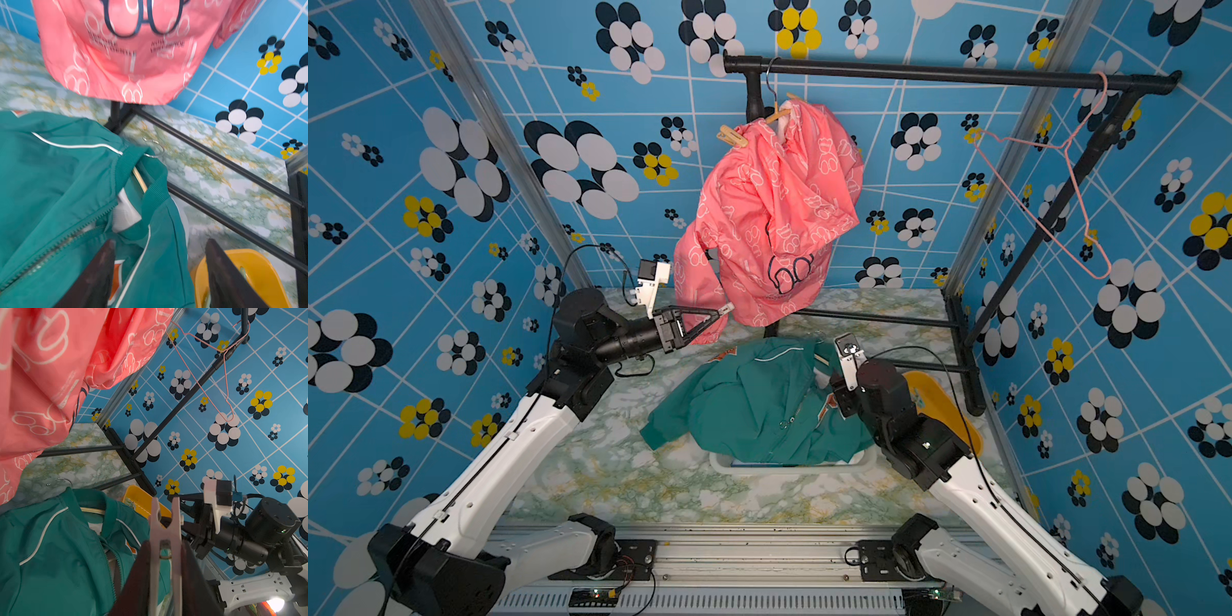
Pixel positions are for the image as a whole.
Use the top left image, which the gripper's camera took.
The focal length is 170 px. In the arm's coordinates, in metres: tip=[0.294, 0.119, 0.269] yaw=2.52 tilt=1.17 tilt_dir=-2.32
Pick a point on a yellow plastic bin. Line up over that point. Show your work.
Yellow plastic bin: pixel (259, 266)
Going straight down, the gripper lands at: (131, 272)
Gap right in the picture ~ 0.254 m
Gap up in the picture ~ 0.026 m
Picture right, in the arm's axes = (cos(yaw), sin(yaw)) = (cos(2.52), sin(2.52)) = (-0.813, 0.582)
Picture up, in the arm's axes = (-sin(yaw), cos(yaw)) = (-0.582, -0.813)
Move = gap right * picture right + gap up * picture up = 0.254 * (-0.813, 0.582) + 0.026 * (-0.582, -0.813) = (-0.222, 0.127) m
Target = tip + move = (0.294, 0.119) + (-0.222, 0.127) = (0.072, 0.246) m
Distance to move = sqrt((-0.222)**2 + 0.127**2) = 0.256 m
Already lined up (within 0.02 m)? 0.256 >= 0.02, so no
